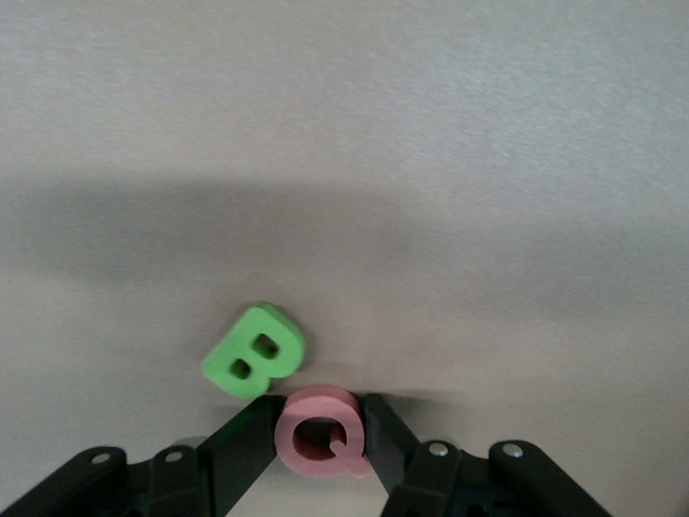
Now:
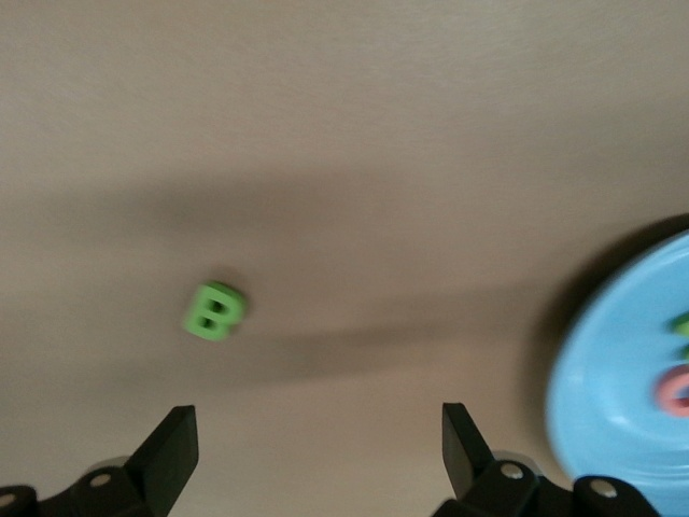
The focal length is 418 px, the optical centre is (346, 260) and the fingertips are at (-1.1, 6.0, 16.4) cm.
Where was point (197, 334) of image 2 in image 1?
[219, 383]
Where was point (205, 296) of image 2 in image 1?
[253, 326]
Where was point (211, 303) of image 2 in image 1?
[257, 338]
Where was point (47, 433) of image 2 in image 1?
out of view
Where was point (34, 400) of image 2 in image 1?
out of view
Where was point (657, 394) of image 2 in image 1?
out of view
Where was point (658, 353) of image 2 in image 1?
out of view
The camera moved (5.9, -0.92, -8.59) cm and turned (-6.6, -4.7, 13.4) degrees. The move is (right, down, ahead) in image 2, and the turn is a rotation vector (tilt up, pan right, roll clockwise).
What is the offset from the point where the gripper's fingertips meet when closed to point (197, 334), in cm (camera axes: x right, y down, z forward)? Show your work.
In image 1: (219, 383)
Lens distortion: small
Corrected for the turn = (219, 383) rotated by (6.6, 4.7, -13.4) degrees = (283, 352)
Shift in x = 283 - 197 = 86 px
Pixels from centre = 283 - 346 = -63 px
Depth = (focal length * move right - pixels from centre * move ahead) / shift = (418 * 5.9 - (-63) * (-8.59)) / 86 = (2466.2 - 541.17) / 86 = 1925.03 / 86 = 22.4 cm
Right of the camera = (x - centre x) * depth / focal length = (197 - 346) * 22.4 / 418 = -8.0 cm
Down from the camera = (y - centre y) * depth / focal length = (334 - 260) * 22.4 / 418 = 4.0 cm
Offset = (right, down, depth) - fingertips = (-8.0, 4.0, 22.4) - (-1.1, 6.0, 16.4) = (-6.9, -2.0, 6.0) cm
Between the fingers? no
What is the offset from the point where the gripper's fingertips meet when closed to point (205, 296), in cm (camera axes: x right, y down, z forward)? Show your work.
In image 1: (253, 326)
Lens distortion: small
Corrected for the turn = (253, 326) rotated by (6.6, 4.7, -13.4) degrees = (301, 292)
Shift in x = 301 - 205 = 96 px
Pixels from centre = 301 - 346 = -45 px
Depth = (focal length * move right - pixels from centre * move ahead) / shift = (418 * 5.9 - (-45) * (-8.59)) / 96 = (2466.2 - 386.55) / 96 = 2079.65 / 96 = 21.7 cm
Right of the camera = (x - centre x) * depth / focal length = (205 - 346) * 21.7 / 418 = -7.3 cm
Down from the camera = (y - centre y) * depth / focal length = (296 - 260) * 21.7 / 418 = 1.9 cm
Offset = (right, down, depth) - fingertips = (-7.3, 1.9, 21.7) - (-1.1, 6.0, 16.4) = (-6.2, -4.1, 5.3) cm
Between the fingers? no
